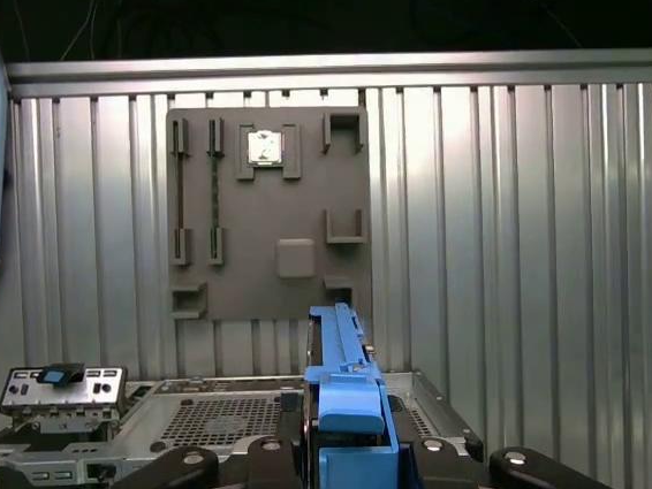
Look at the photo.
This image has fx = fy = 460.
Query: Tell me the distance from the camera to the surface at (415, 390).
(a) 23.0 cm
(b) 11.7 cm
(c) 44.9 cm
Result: c
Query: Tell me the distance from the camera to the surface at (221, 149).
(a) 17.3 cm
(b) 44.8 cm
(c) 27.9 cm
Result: b
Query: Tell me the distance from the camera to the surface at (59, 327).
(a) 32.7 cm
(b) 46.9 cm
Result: b
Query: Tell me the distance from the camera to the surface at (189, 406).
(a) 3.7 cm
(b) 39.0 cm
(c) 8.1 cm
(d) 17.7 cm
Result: b
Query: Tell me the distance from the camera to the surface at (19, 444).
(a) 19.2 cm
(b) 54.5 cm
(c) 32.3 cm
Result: c
